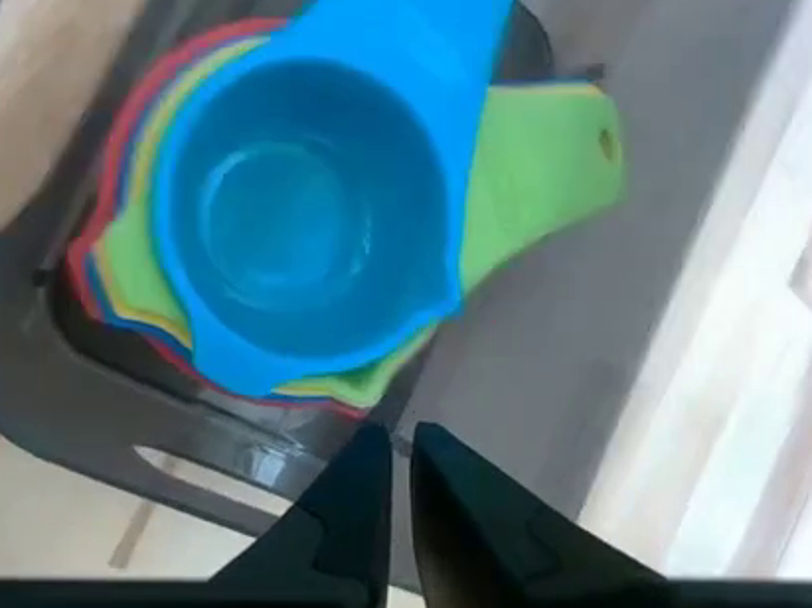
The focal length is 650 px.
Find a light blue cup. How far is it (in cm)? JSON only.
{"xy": [319, 149], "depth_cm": 14.0}
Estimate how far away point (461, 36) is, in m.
0.14
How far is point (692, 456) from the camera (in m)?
0.30
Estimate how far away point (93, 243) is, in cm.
12.1
